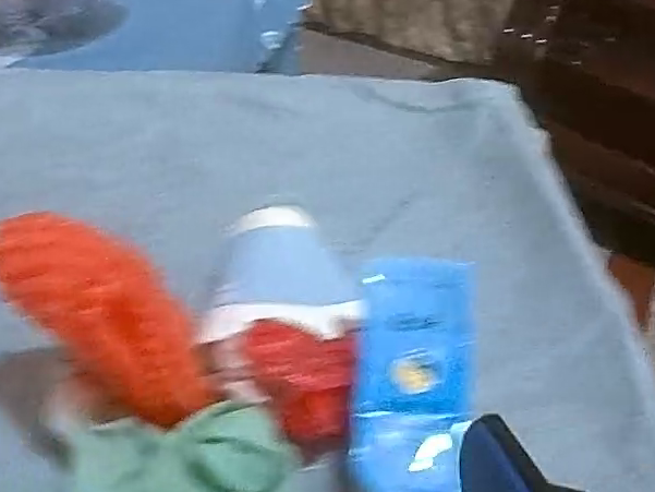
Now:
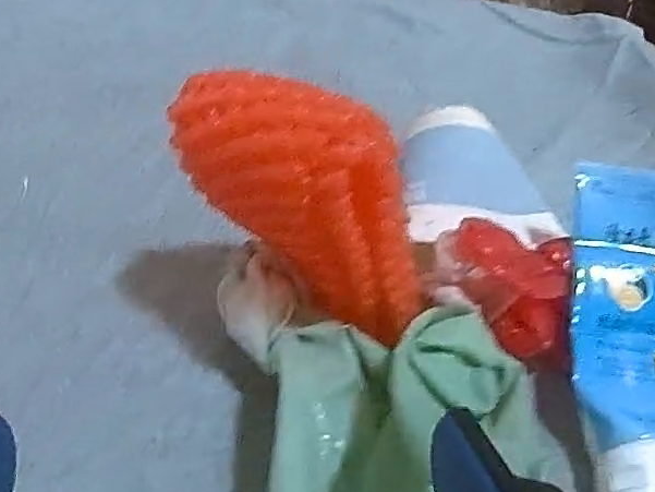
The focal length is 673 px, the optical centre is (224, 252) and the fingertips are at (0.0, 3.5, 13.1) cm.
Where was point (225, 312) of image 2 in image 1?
[47, 412]
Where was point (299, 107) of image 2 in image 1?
[69, 252]
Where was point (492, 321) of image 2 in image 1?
[280, 409]
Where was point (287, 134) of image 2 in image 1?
[60, 276]
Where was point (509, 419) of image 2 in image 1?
out of view
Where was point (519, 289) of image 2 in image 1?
[298, 382]
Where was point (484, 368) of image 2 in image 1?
[259, 454]
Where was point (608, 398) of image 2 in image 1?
[382, 476]
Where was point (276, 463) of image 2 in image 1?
out of view
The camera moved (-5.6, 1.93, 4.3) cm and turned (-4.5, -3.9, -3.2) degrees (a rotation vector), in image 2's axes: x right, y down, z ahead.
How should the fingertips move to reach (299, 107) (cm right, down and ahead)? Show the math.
In image 1: (69, 252)
Lens distortion: small
Without the rotation = (69, 252) rotated by (4.5, 3.9, 3.2) degrees = (118, 192)
Disparity in x = 118 - 299 = -181 px
Pixels from centre = 118 - 224 = -106 px
Depth = (focal length * move right - pixels from centre * move ahead) / disparity = (673 * (-5.6) - (-106) * 4.3) / (-181) = (-3768.8 - (-455.8)) / (-181) = -3313 / (-181) = 18.3 cm
Right of the camera = (x - centre x) * depth / focal length = (299 - 224) * 18.3 / 673 = 2.0 cm
Down from the camera = (y - centre y) * depth / focal length = (107 - 252) * 18.3 / 673 = -3.9 cm
Offset = (right, down, depth) - fingertips = (2.0, -3.9, 18.3) - (0.0, 3.5, 13.1) = (2.0, -7.4, 5.2) cm
Between the fingers? no
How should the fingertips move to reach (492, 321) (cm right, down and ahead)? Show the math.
In image 1: (280, 409)
Lens distortion: too large to triangulate
Depth by eye ≈ 21.7 cm
Right of the camera ≈ 9.2 cm
Down from the camera ≈ 2.4 cm
Offset = (right, down, depth) - fingertips = (9.2, 2.4, 21.7) - (0.0, 3.5, 13.1) = (9.2, -1.1, 8.6) cm
Between the fingers? no
